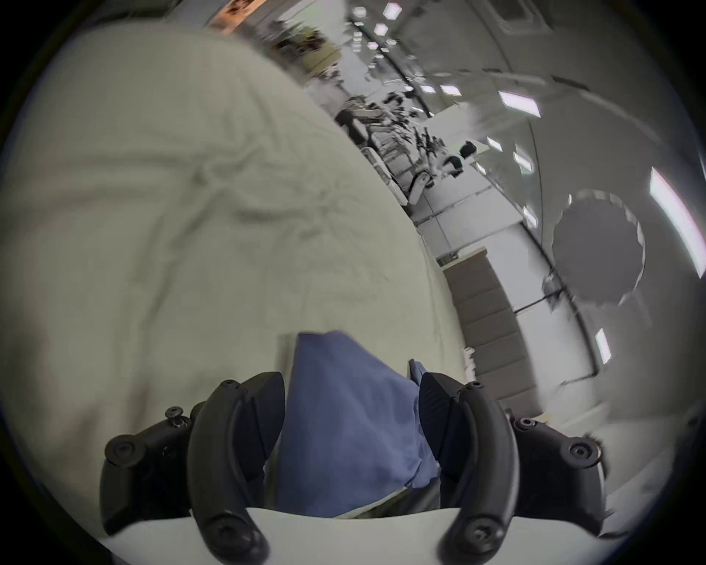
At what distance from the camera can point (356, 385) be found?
185mm

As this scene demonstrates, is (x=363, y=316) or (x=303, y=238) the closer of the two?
(x=303, y=238)

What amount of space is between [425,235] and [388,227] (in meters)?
3.088

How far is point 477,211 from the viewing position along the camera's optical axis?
2.862m

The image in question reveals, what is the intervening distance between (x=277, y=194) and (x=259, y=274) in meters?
0.113

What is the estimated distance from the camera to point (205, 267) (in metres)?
0.118

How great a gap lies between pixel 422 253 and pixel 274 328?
928mm

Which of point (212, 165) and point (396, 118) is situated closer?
point (212, 165)

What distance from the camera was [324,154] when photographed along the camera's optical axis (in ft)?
1.363

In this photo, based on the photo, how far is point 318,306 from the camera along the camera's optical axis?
202 mm

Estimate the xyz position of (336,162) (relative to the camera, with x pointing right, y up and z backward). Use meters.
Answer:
(-0.042, 0.300, -0.459)

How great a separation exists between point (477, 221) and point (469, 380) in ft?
9.105

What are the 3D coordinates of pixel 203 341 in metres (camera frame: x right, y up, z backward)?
(-0.088, -0.034, -0.099)

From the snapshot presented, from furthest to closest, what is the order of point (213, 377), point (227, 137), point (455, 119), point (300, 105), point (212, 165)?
1. point (455, 119)
2. point (300, 105)
3. point (227, 137)
4. point (212, 165)
5. point (213, 377)

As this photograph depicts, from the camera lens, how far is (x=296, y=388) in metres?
0.137

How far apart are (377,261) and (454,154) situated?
2606 mm

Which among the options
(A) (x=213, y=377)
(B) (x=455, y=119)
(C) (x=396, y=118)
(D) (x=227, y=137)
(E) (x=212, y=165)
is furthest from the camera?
(B) (x=455, y=119)

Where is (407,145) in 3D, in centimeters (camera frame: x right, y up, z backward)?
(104.8, 266.2, -336.6)

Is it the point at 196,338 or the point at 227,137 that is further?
the point at 227,137

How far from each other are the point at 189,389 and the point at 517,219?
11.186 ft

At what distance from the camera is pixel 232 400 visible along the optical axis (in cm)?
6.7

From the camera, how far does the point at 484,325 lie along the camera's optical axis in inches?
41.17

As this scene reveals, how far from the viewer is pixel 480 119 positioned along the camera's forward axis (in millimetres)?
4013
